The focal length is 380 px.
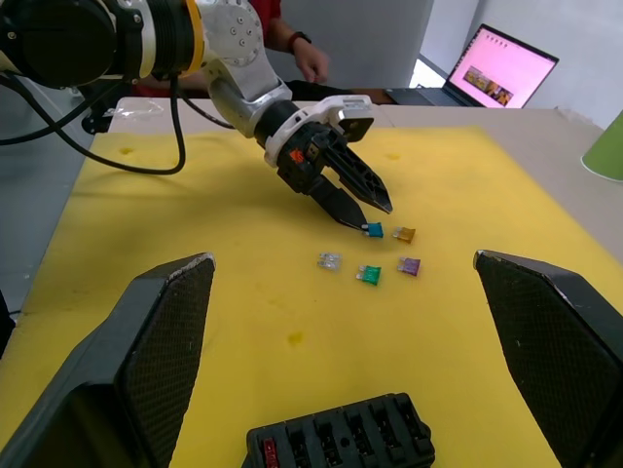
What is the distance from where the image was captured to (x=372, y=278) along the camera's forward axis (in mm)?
305

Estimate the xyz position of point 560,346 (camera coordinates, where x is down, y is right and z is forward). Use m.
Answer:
(0.020, 0.045, 0.070)

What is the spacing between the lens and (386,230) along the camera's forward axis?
0.353 meters

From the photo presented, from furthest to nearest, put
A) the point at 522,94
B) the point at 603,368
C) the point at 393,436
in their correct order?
1. the point at 522,94
2. the point at 393,436
3. the point at 603,368

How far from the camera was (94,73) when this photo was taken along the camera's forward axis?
247mm

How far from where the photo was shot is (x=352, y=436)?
0.196 m

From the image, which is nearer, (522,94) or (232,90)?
(232,90)

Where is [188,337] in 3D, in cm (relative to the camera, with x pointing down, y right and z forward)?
(2.2, -2.7, 8.3)

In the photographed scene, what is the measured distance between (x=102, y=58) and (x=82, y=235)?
5.57 inches

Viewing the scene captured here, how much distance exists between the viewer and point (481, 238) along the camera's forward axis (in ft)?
1.177

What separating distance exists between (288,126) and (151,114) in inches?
9.86

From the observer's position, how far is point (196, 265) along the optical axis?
91mm

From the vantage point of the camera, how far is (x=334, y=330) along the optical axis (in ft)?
0.884

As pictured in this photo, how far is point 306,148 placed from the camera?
318mm

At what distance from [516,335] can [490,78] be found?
4.481ft

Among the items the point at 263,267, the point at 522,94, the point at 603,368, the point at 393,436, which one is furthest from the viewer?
the point at 522,94

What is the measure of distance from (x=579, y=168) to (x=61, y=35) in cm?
61.7

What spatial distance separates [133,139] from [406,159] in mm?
309

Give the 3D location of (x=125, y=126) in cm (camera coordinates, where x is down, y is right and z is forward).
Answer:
(-13.2, -22.4, 45.4)

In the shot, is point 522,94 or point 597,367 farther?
point 522,94

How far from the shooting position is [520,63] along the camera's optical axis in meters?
1.136

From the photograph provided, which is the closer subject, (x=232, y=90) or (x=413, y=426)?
(x=413, y=426)
